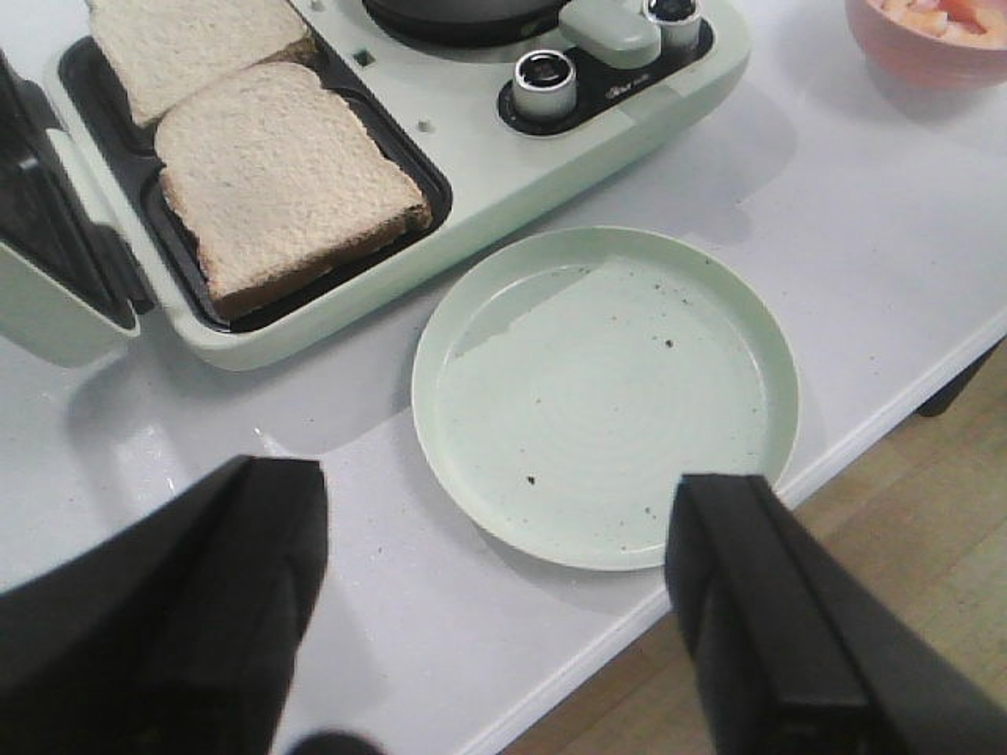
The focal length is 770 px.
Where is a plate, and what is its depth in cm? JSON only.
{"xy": [600, 362], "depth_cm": 39.5}
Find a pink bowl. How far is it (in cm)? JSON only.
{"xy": [929, 62], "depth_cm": 44.0}
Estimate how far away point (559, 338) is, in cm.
40.3
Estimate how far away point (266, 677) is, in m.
0.08
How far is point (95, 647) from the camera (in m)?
0.07
